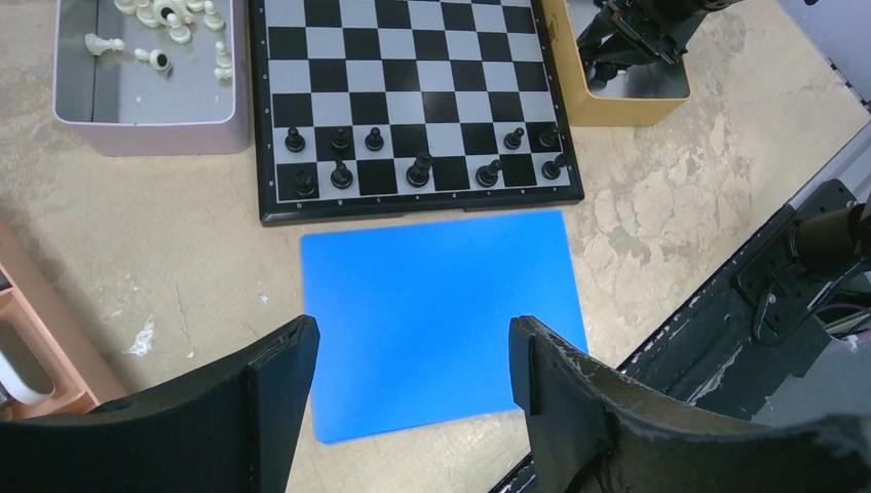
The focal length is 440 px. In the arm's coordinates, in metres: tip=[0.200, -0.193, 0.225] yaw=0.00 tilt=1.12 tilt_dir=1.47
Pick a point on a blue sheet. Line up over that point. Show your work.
Blue sheet: at (418, 290)
Where the gripper would land: (378, 355)
Offset right in the picture ≈ 0.030 m
Offset up in the picture ≈ 0.053 m
Picture right, in the arm's axes = (cos(yaw), sin(yaw)) = (cos(0.00), sin(0.00)) = (1.000, 0.000)
Picture up, in the arm's axes = (-sin(yaw), cos(yaw)) = (0.000, 1.000)
Move = offset right × picture right + offset up × picture up = 0.030 × (1.000, 0.000) + 0.053 × (0.000, 1.000) = (0.030, 0.053) m
New position = tip + move = (0.200, -0.193) + (0.030, 0.053) = (0.230, -0.140) m
Length of the move = √(0.030² + 0.053²) = 0.061 m
Already lined up (within 0.02 m)? 0.061 ≥ 0.02, so no
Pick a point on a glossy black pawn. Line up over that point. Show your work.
Glossy black pawn: at (488, 172)
Where the gripper would land: (378, 355)
Offset right in the picture ≈ 0.085 m
Offset up in the picture ≈ 0.152 m
Picture right, in the arm's axes = (cos(yaw), sin(yaw)) = (cos(0.00), sin(0.00)) = (1.000, 0.000)
Picture up, in the arm's axes = (-sin(yaw), cos(yaw)) = (0.000, 1.000)
Move = offset right × picture right + offset up × picture up = 0.085 × (1.000, 0.000) + 0.152 × (0.000, 1.000) = (0.085, 0.152) m
New position = tip + move = (0.200, -0.193) + (0.085, 0.152) = (0.285, -0.041) m
Length of the move = √(0.085² + 0.152²) = 0.174 m
Already lined up (within 0.02 m)? 0.174 ≥ 0.02, so no
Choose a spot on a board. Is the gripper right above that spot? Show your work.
Board: at (418, 69)
Where the gripper would land: (378, 355)
Offset right in the picture ≈ 0.024 m
Offset up in the picture ≈ 0.250 m
Picture right, in the arm's axes = (cos(yaw), sin(yaw)) = (cos(0.00), sin(0.00)) = (1.000, 0.000)
Picture up, in the arm's axes = (-sin(yaw), cos(yaw)) = (0.000, 1.000)
Move = offset right × picture right + offset up × picture up = 0.024 × (1.000, 0.000) + 0.250 × (0.000, 1.000) = (0.024, 0.250) m
New position = tip + move = (0.200, -0.193) + (0.024, 0.250) = (0.224, 0.057) m
Length of the move = √(0.024² + 0.250²) = 0.251 m
Lined up (within 0.02 m)? 0.251 ≥ 0.02, so no
